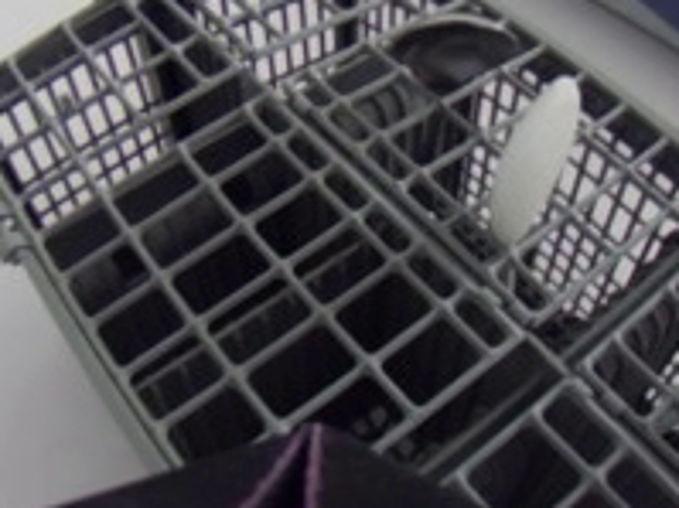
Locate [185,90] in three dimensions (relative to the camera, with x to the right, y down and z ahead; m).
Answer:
(-0.041, -0.044, 0.201)

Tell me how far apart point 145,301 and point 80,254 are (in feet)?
0.086

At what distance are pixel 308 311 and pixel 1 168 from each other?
9.0 centimetres

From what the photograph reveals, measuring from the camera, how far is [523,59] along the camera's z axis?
18.4 centimetres

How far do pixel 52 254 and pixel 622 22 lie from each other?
33.7 centimetres

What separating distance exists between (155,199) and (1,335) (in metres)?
0.156

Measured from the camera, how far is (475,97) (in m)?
0.185

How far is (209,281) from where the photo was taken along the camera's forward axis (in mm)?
169

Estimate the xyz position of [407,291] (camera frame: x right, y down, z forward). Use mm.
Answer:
(14, 8, 160)

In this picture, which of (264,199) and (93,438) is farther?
(93,438)

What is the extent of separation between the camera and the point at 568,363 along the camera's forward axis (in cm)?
15.4

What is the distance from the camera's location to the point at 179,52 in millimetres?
198

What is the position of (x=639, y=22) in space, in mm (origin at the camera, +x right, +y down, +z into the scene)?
(161, -125, 381)

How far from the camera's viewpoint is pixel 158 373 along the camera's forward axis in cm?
15.2

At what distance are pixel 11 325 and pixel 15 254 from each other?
0.465 ft

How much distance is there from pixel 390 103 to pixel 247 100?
3.5cm

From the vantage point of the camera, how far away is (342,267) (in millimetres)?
166

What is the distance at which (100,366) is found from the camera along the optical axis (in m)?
0.151

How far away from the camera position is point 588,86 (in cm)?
18.2
